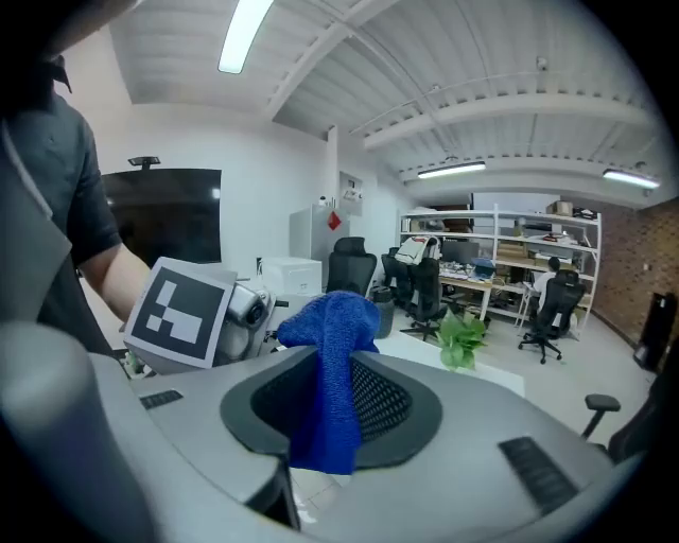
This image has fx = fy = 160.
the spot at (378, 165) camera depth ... 273 cm
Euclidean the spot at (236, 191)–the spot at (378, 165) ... 256 cm
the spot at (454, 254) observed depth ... 223 cm
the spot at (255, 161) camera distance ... 145 cm
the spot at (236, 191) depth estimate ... 140 cm
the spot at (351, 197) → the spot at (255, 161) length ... 131 cm
